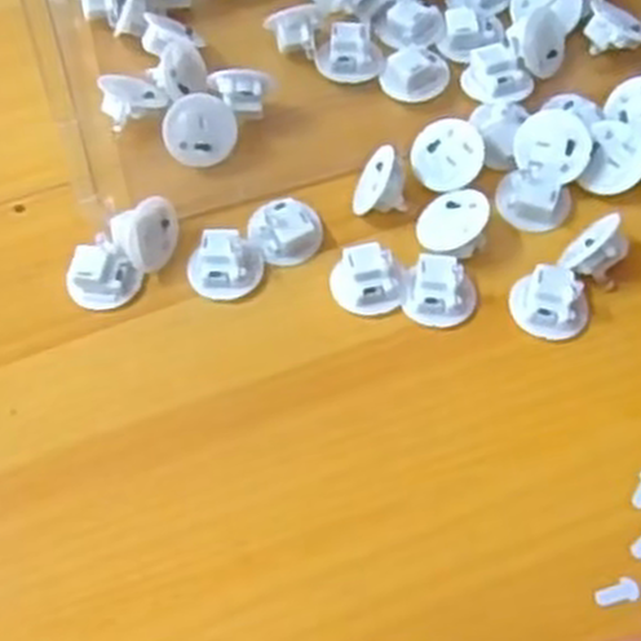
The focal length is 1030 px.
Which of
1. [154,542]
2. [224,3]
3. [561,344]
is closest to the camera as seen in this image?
[154,542]

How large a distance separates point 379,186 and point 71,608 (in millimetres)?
215

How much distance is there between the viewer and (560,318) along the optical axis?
1.440ft

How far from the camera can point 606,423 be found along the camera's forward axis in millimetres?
427

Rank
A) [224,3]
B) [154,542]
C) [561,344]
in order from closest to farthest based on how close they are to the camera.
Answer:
1. [154,542]
2. [561,344]
3. [224,3]

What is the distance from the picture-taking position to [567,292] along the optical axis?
0.438 metres

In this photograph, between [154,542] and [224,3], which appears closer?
[154,542]

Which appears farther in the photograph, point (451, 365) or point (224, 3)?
point (224, 3)

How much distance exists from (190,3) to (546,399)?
263 millimetres

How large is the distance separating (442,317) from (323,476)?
85 mm

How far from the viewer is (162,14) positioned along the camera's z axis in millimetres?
499

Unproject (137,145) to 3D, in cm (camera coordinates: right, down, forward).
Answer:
(-8.6, -8.2, 47.5)

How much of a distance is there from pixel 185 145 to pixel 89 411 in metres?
0.128

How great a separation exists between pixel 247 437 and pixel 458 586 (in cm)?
10.1

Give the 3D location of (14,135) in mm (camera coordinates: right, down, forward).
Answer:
(-145, -88, 478)

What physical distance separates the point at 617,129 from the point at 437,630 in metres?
0.236

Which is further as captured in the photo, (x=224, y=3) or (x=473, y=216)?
(x=224, y=3)

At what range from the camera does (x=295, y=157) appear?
1.594 feet

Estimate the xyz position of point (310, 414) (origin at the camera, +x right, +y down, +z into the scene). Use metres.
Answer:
(-0.004, 0.039, 0.428)

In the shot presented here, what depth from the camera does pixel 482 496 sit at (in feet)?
1.348

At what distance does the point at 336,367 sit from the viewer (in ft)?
1.434

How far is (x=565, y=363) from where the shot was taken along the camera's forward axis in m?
0.437

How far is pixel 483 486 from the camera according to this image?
413mm
